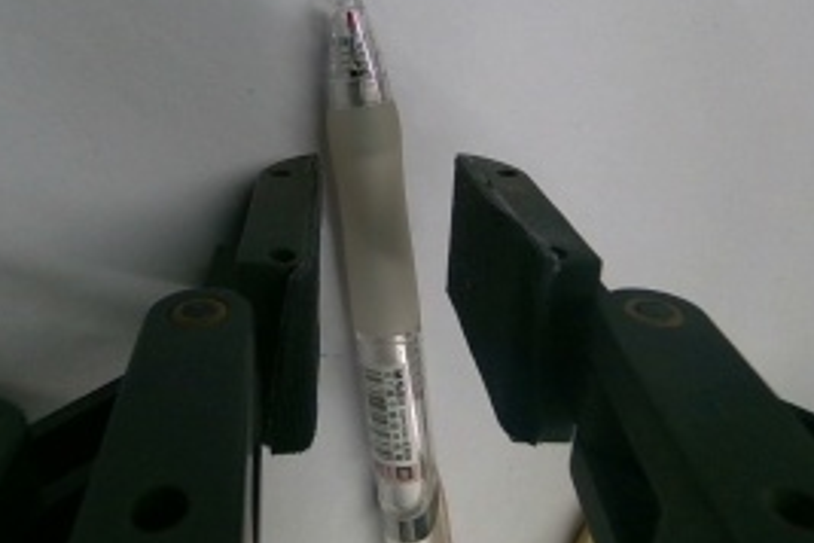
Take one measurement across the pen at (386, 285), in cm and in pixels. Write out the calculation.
Real size: about 1.1 cm
Endpoints: (344, 291), (417, 282)
Apparent size = sqrt((417 - 344)^2 + (291 - 282)^2) = 74 px
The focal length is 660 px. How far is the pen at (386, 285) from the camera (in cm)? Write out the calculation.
Depth = focal length * real size / apparent size = 660 * 1.1 / 74 = 9.8 cm
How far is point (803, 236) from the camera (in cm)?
25.6
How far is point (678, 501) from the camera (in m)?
0.05
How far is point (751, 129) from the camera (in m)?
0.21
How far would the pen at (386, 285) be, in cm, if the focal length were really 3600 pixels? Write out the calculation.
Depth = focal length * real size / apparent size = 3600 * 1.1 / 74 = 53.5 cm
